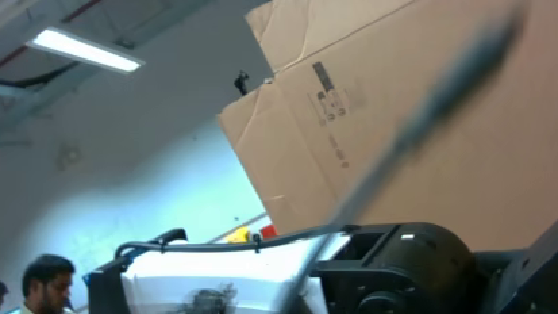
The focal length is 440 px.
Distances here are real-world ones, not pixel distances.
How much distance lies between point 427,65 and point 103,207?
403.0 centimetres

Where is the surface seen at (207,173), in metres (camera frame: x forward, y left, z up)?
(4.163, 0.685, -0.160)

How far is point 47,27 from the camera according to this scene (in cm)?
300.0

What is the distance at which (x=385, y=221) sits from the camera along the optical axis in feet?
3.121

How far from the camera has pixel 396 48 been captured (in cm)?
95.4

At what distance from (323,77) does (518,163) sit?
0.438m

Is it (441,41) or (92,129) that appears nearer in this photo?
(441,41)

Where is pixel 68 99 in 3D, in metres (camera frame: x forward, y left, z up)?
(4.361, 2.150, 0.586)

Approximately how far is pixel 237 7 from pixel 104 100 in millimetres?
1606

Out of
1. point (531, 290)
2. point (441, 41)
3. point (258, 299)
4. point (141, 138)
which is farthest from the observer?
point (141, 138)

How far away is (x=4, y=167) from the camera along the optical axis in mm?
4463

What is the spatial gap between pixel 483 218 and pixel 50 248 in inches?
178.00

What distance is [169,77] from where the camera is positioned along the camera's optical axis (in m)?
4.200

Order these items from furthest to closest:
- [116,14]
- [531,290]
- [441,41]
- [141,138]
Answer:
[141,138], [116,14], [441,41], [531,290]

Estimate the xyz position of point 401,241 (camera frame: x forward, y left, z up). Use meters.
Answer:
(0.252, -0.069, -0.048)

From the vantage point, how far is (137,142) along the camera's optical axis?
4270 millimetres

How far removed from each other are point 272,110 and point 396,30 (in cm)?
31.9

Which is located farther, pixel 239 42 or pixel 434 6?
pixel 239 42

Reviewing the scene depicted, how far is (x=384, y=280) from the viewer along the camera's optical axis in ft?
0.713

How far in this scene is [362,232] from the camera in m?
0.284

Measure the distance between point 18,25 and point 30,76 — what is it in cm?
64.0

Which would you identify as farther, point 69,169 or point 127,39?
point 69,169

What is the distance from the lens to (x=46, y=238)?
4407 mm
